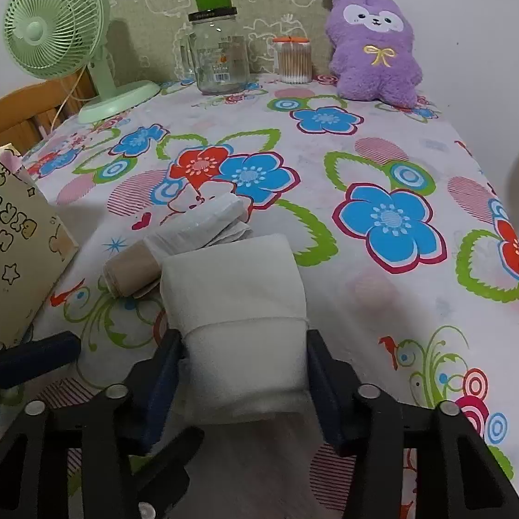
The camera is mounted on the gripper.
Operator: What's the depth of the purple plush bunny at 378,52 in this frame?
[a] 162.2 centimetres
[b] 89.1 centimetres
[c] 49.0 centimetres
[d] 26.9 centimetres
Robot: [d] 26.9 centimetres
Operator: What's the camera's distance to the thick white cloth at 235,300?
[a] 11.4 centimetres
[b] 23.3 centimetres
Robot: [a] 11.4 centimetres
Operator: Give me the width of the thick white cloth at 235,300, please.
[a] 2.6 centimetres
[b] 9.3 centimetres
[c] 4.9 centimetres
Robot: [c] 4.9 centimetres
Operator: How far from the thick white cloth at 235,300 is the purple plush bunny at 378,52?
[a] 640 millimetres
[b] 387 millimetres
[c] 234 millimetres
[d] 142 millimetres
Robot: [b] 387 millimetres
